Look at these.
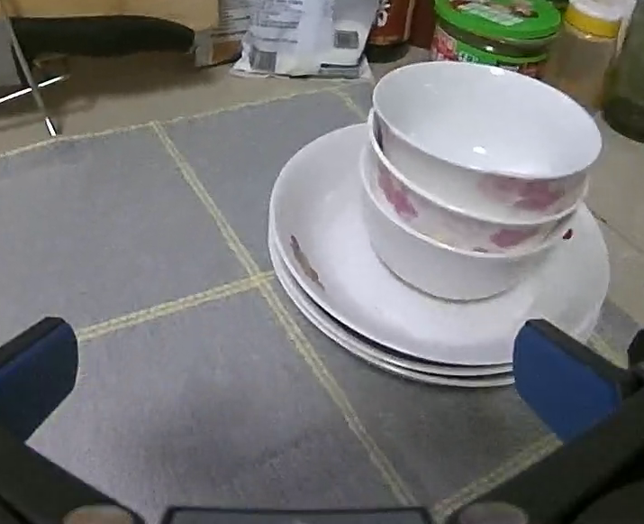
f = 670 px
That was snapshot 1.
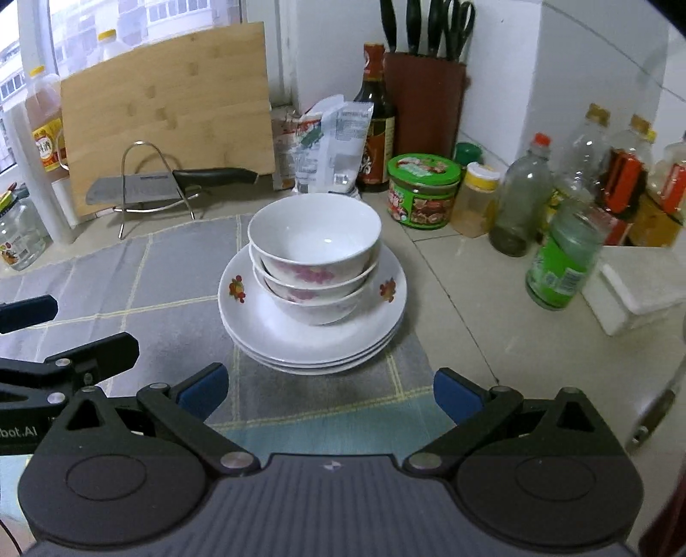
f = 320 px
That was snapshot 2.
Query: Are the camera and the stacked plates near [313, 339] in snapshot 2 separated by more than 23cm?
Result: Yes
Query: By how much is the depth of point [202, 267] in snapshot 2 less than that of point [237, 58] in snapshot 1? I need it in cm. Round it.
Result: 14
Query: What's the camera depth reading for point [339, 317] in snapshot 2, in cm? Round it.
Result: 28
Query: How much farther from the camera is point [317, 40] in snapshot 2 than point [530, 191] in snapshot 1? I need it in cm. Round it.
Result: 13
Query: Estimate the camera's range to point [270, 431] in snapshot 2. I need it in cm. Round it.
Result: 25
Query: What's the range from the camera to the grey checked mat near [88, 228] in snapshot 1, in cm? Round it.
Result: 37
